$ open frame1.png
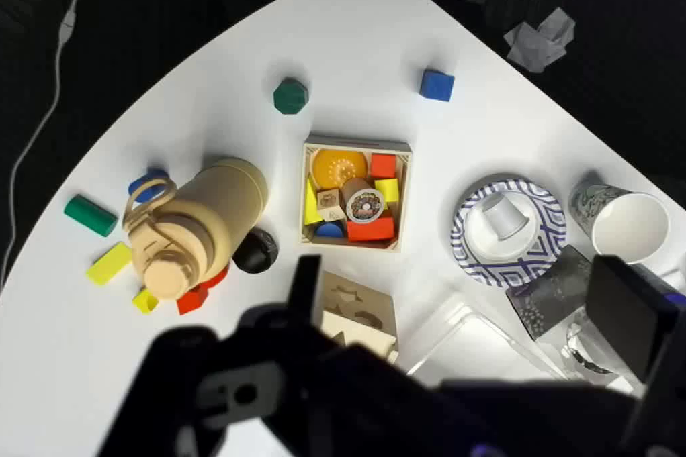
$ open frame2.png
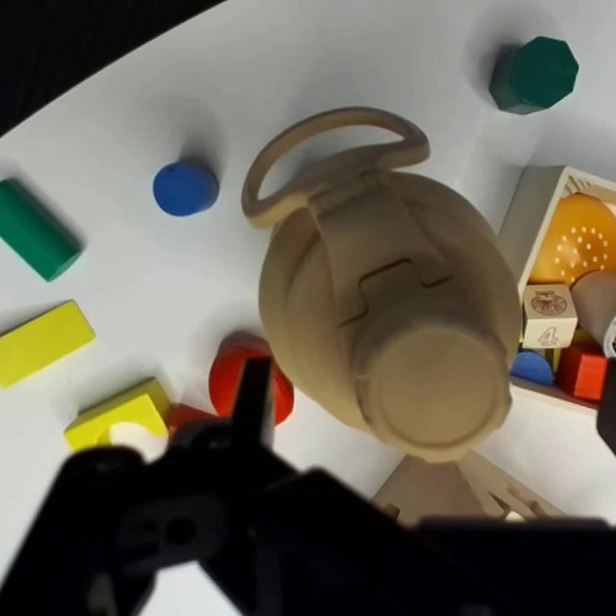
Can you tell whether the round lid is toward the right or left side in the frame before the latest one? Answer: Left.
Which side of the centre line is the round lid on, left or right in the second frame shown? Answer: Right.
